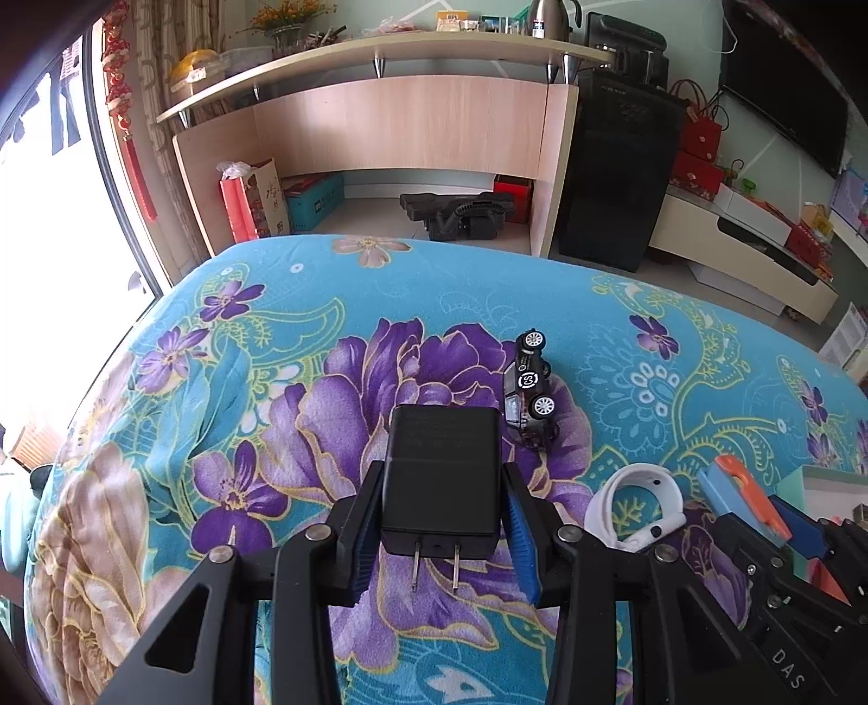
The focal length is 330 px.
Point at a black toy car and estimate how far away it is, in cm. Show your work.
Location: (529, 402)
Edge pixels: (503, 394), (550, 387)
Size in pixels = sqrt((550 - 503)**2 + (394 - 387)**2) = 48 px
True size ~ 2.5 cm
Depth = focal length * true size / size in pixels = 330 * 2.5 / 48 = 17.2 cm
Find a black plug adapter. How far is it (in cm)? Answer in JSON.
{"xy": [441, 486], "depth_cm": 10.1}
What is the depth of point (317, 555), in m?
0.07
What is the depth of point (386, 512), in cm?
9.5
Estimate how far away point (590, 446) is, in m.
0.18
